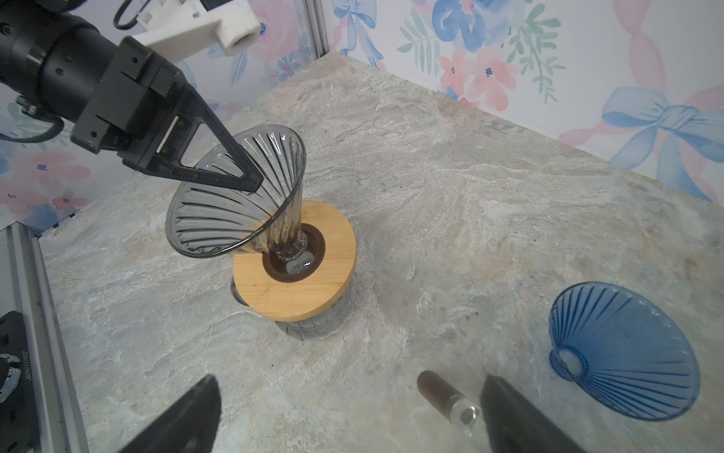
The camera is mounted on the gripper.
In this photo, of the point at <255, 381> and the wooden collar at <303, 285>, the more distant one is the point at <255, 381>.
The distance from the camera to the point at <611, 215> is 14.7 inches.
Relative to the camera, the point at <221, 30> sits at a depth of 7.8 inches.
The depth of the point at <366, 439> is 10.5 inches.
